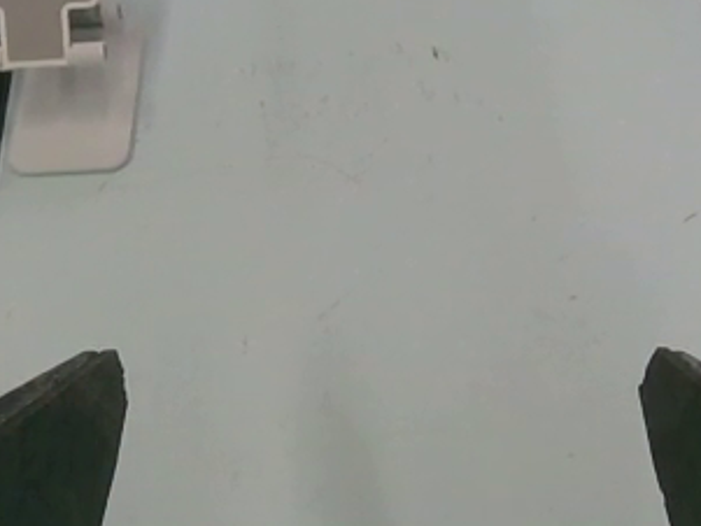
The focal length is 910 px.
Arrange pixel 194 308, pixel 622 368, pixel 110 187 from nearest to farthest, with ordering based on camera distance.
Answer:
pixel 622 368 < pixel 194 308 < pixel 110 187

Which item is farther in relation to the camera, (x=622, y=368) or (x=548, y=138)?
(x=548, y=138)

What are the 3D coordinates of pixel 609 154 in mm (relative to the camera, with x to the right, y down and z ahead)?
(141, -59, 492)

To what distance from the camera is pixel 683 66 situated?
52.4cm

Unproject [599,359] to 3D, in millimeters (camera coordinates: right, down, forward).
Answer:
(119, 46, 429)

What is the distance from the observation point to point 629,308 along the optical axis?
1.453 ft

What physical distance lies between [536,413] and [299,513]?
117mm

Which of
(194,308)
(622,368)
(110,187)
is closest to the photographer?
(622,368)

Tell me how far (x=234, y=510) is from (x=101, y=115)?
0.238 metres

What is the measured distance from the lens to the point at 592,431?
0.410m

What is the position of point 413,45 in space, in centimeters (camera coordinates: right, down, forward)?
(3.8, -12.9, 53.9)

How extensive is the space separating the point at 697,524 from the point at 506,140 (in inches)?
15.49

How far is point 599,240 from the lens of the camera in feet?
1.520

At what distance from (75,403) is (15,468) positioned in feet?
0.069

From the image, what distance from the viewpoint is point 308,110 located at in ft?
1.692

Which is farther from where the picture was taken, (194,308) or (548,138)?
(548,138)

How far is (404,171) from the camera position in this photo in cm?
49.1

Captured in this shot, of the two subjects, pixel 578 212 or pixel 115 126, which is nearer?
pixel 578 212

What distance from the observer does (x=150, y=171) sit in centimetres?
49.8

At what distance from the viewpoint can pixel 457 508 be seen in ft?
1.295

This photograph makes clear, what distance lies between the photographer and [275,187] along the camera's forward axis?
0.489m

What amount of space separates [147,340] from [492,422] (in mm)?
169

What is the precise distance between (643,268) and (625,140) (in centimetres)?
8.2
